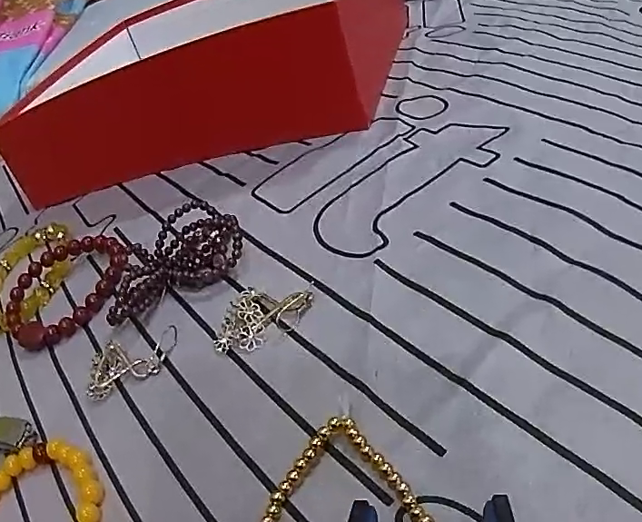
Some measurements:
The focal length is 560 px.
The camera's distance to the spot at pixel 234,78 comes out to 25cm.
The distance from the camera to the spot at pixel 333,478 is 13cm.
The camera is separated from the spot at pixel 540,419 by 13cm.
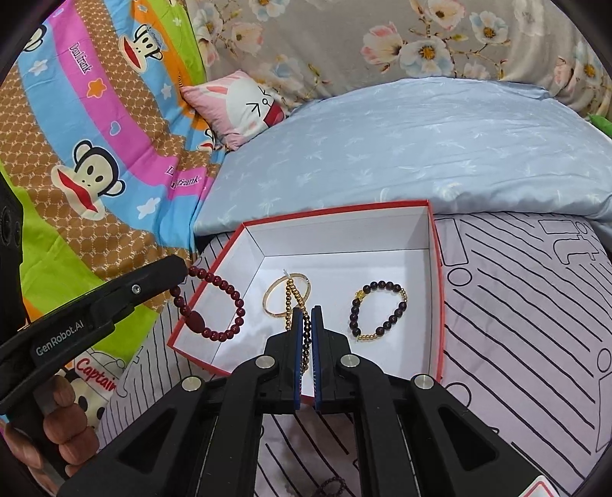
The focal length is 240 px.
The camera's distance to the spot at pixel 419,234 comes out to 23cm.
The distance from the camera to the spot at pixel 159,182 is 49cm.
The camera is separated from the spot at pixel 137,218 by 43cm.
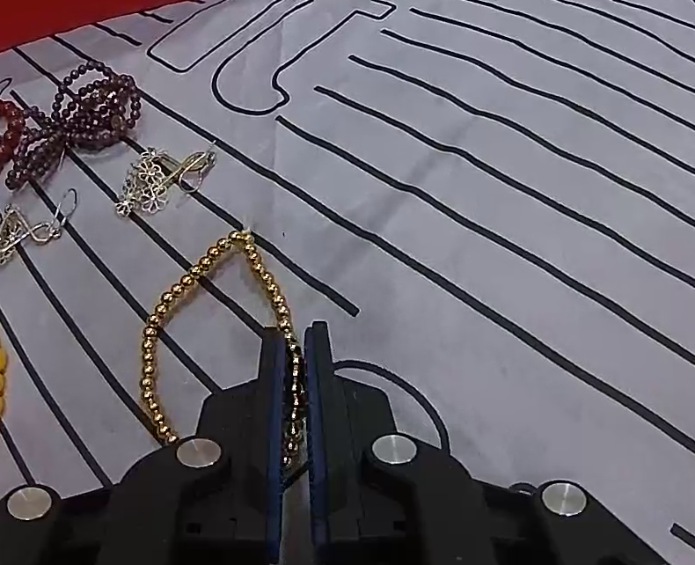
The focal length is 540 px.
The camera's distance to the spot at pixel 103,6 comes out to 22cm.
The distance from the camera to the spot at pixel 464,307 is 13cm.
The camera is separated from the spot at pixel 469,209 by 14cm.
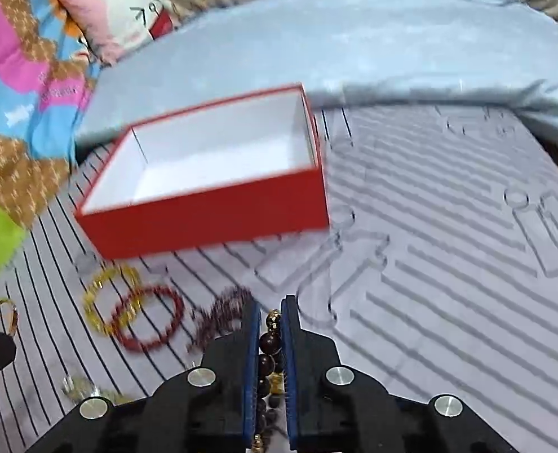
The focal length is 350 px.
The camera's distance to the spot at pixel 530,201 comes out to 27cm.
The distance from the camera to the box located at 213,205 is 29cm.
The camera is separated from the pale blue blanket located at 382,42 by 56cm.
